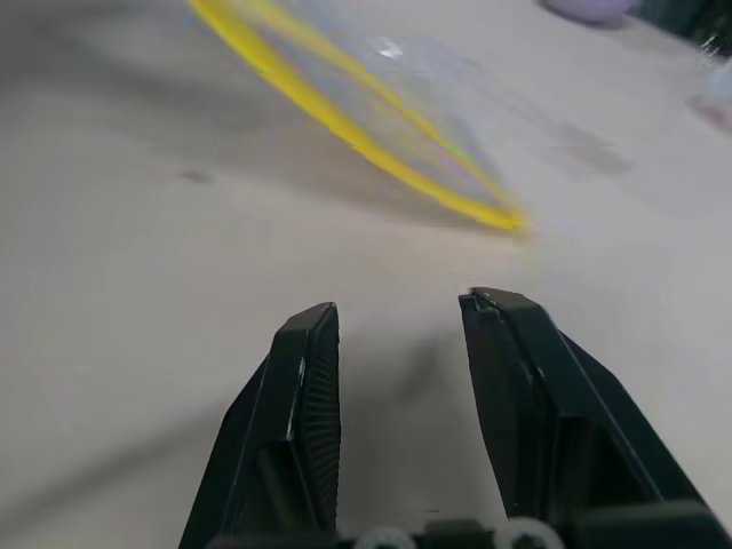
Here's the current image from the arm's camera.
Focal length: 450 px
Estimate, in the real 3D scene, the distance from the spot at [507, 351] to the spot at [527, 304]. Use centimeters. About 1.1 centimeters.
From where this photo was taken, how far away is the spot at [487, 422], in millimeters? Looks like 80 millimeters.
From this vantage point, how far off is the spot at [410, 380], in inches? 4.0 inches or so.
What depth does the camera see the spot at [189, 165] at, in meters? The depth is 0.160 meters.
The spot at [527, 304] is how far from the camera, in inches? 3.1 inches.
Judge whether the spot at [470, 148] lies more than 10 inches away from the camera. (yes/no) no
